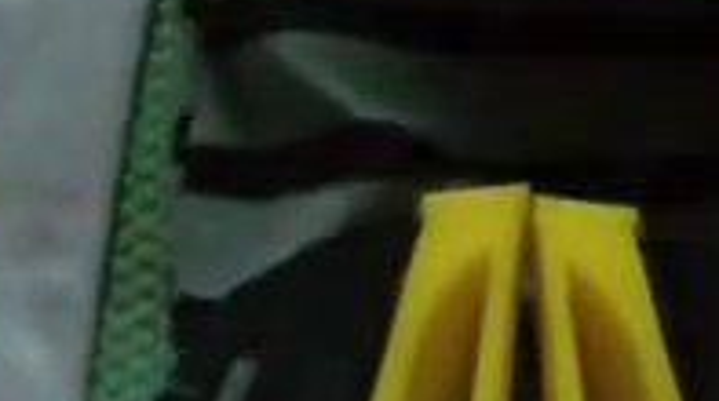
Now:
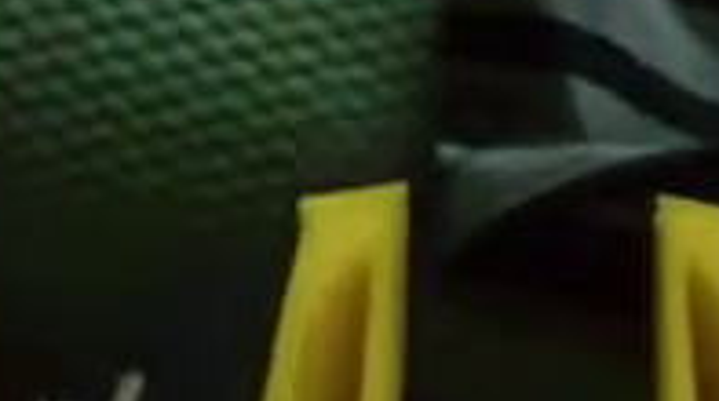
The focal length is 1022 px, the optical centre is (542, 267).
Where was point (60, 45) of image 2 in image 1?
out of view
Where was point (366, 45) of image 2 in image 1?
out of view
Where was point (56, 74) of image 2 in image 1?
out of view
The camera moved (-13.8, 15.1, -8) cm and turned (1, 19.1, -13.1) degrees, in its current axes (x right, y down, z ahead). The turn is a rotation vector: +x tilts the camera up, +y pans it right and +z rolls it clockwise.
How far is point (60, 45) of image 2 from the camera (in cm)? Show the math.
Same point in image 1: out of view, so can't triangulate
Estimated depth ≈ 20.6 cm
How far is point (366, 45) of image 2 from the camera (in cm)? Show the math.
Same point in image 1: out of view, so can't triangulate
Estimated depth ≈ 22.6 cm
